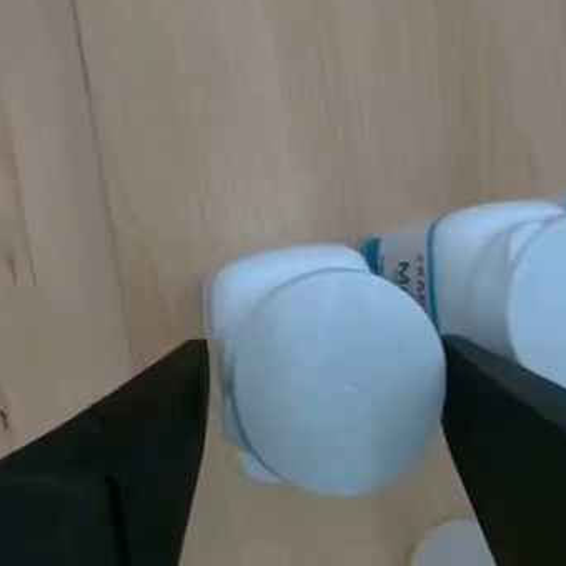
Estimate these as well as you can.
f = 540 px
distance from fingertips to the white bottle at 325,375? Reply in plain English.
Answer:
19 millimeters away.
